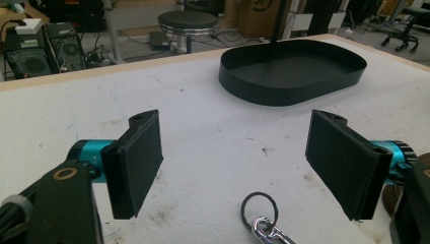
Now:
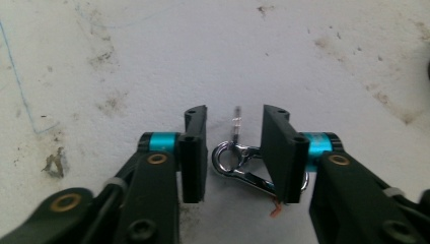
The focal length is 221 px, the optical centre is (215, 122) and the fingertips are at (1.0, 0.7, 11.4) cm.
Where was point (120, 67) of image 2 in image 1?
[167, 187]
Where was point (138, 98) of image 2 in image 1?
[181, 212]
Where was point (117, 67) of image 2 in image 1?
[164, 186]
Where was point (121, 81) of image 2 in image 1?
[168, 198]
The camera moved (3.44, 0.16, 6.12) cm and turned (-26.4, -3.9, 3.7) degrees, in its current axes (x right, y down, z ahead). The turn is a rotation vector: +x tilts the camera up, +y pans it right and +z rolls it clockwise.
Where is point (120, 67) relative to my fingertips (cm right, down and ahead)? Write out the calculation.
Same point in image 1: (167, 187)
Lens distortion: small
With the camera's turn undone = (167, 187) rotated by (26.4, 3.9, -3.7) degrees = (185, 85)
Shift in x = 185 - 120 = 65 px
Pixels from centre = 185 - 215 = -30 px
Depth = (focal length × move right - pixels from centre × move ahead) / shift = (221 × 3.44 - (-30) × 6.12) / 65 = (760.24 - (-183.6)) / 65 = 943.84 / 65 = 14.5 cm
Right of the camera = (x - centre x) × depth / focal length = (120 - 215) × 14.5 / 221 = -6.2 cm
Down from the camera = (y - centre y) × depth / focal length = (67 - 122) × 14.5 / 221 = -3.6 cm
From the fingertips = (right, down, depth) - fingertips = (-6.2, -3.6, 14.5) - (1.0, 0.7, 11.4) = (-7.2, -4.3, 3.1) cm
Is that point where the fingertips would close? no
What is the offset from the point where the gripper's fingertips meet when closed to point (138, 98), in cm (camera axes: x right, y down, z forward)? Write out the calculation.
Same point in image 1: (181, 212)
Lens distortion: small
With the camera's turn undone = (181, 212) rotated by (26.4, 3.9, -3.7) degrees = (201, 107)
Shift in x = 201 - 138 = 63 px
Pixels from centre = 201 - 215 = -14 px
Depth = (focal length × move right - pixels from centre × move ahead) / shift = (221 × 3.44 - (-14) × 6.12) / 63 = (760.24 - (-85.68)) / 63 = 845.92 / 63 = 13.4 cm
Right of the camera = (x - centre x) × depth / focal length = (138 - 215) × 13.4 / 221 = -4.7 cm
Down from the camera = (y - centre y) × depth / focal length = (98 - 122) × 13.4 / 221 = -1.5 cm
From the fingertips = (right, down, depth) - fingertips = (-4.7, -1.5, 13.4) - (1.0, 0.7, 11.4) = (-5.7, -2.2, 2.0) cm
Is that point where the fingertips would close? no
